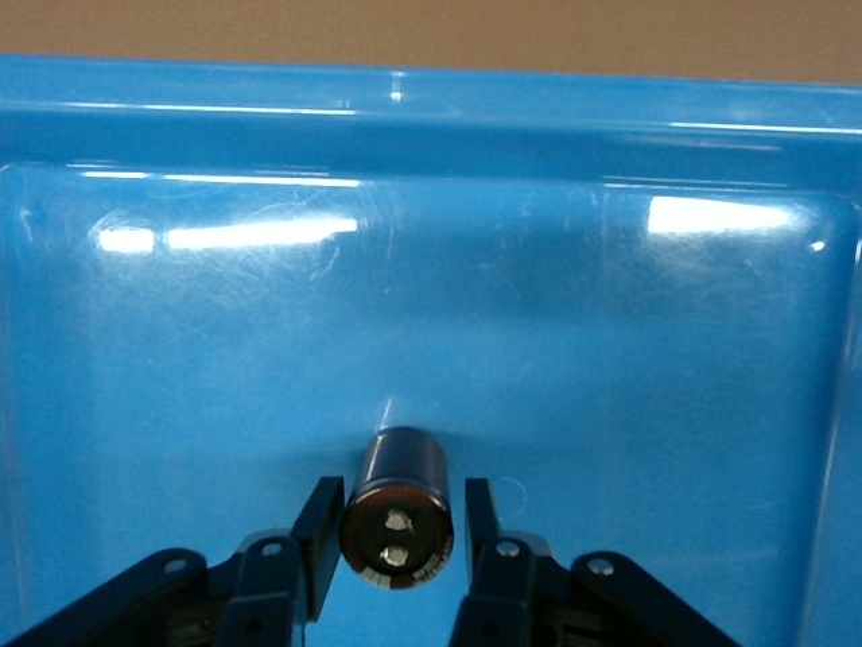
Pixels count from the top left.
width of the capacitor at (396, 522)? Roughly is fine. 1 in.
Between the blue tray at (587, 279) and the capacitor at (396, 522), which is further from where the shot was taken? The blue tray.
